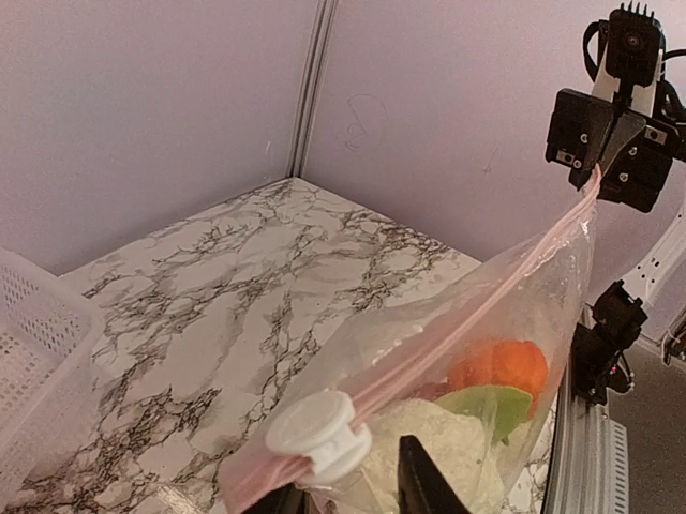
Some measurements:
depth to the spot at pixel (199, 490) - 27 centimetres
depth to the spot at pixel (343, 251) - 65 centimetres
depth to the spot at pixel (66, 373) - 22 centimetres
depth to the spot at pixel (337, 304) - 53 centimetres
depth to the spot at pixel (301, 185) - 85 centimetres
depth to the spot at pixel (598, 85) - 20 centimetres
